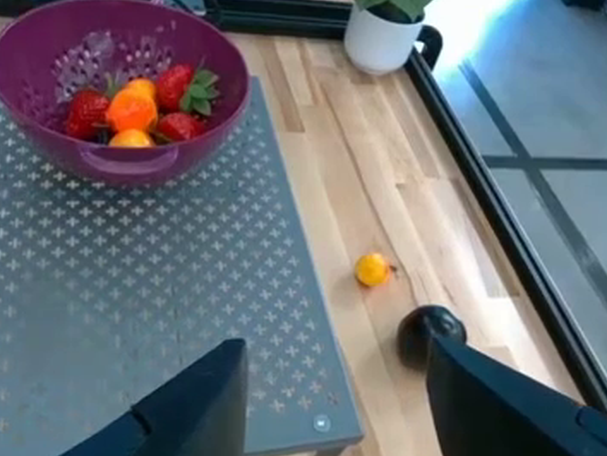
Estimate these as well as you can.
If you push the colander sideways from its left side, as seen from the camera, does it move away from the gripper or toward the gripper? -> toward the gripper
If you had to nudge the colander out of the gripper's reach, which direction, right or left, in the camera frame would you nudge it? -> left
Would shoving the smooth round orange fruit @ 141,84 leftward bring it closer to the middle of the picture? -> no
